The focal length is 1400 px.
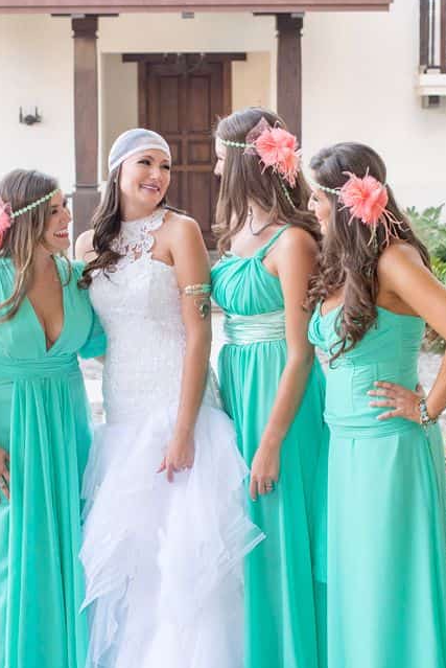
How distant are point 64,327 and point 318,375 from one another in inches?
33.2

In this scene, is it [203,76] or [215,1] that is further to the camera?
[203,76]

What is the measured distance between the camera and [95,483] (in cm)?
448

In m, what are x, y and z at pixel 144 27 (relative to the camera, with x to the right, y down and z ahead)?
(-1.00, -3.93, 17.85)

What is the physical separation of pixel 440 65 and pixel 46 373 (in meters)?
14.0

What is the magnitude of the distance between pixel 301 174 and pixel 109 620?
1542 millimetres

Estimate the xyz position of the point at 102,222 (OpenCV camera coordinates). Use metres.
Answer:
(-0.38, -0.35, 4.43)

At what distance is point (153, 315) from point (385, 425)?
0.84 m

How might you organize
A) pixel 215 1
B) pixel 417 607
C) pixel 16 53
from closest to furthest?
1. pixel 417 607
2. pixel 215 1
3. pixel 16 53

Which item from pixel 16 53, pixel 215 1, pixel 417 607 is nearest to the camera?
pixel 417 607

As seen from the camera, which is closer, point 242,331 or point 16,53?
point 242,331

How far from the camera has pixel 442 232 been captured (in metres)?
15.8

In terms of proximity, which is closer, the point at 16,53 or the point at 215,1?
the point at 215,1

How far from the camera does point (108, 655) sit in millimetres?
4424

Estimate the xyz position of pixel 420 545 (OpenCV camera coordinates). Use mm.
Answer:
(559, 597, 4016)

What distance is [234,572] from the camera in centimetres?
431

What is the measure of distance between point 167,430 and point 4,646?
2.73 feet

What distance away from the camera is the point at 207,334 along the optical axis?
14.5 feet

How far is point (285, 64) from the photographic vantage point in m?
16.2

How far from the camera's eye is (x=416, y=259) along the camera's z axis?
4.01m

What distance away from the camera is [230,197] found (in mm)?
4436

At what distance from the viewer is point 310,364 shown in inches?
171

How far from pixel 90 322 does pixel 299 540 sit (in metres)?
0.95
